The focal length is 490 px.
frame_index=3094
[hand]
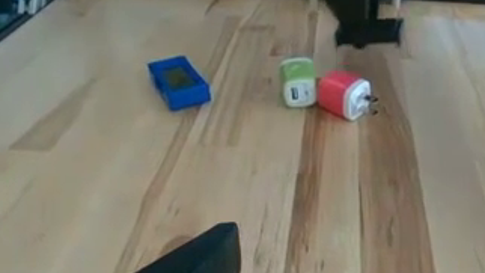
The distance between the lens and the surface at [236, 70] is 47.4 centimeters.
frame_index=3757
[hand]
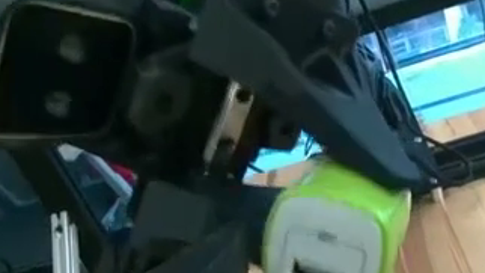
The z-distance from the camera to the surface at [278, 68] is 13.3 centimeters.
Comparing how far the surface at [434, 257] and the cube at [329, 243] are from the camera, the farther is the surface at [434, 257].
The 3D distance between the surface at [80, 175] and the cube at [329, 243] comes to 54.3 centimeters.
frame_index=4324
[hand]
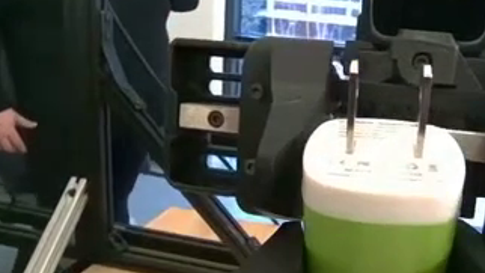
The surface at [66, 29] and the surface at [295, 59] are 46.6 centimeters apart.
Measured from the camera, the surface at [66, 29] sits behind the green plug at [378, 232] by 47.2 centimeters.
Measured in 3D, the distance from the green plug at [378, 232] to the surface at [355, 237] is 0.4 centimeters.
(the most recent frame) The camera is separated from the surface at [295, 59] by 14.1 centimeters.
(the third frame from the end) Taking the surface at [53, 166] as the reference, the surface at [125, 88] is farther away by 8.4 centimeters.
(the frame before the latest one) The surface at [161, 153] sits 18.1 centimeters from the camera.
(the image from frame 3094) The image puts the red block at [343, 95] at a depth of 38.2 centimeters.
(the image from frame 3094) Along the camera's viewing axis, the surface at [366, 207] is 31.1 centimeters out.
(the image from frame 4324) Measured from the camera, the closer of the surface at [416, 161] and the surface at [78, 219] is the surface at [416, 161].
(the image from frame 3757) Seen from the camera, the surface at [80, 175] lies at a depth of 61.0 centimeters.
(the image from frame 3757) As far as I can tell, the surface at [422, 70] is 334.0 centimeters from the camera.
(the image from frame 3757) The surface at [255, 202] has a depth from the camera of 16.0 centimeters.
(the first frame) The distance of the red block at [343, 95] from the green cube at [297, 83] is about 4.1 centimeters.
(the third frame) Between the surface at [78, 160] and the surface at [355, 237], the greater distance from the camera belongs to the surface at [78, 160].
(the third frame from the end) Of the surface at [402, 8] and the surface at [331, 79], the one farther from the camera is the surface at [402, 8].
